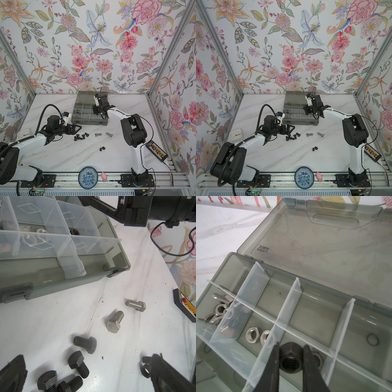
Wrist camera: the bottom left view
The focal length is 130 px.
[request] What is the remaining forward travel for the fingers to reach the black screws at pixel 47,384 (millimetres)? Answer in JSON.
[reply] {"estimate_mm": 24}
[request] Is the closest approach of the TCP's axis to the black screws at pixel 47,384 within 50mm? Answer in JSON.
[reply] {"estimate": false}
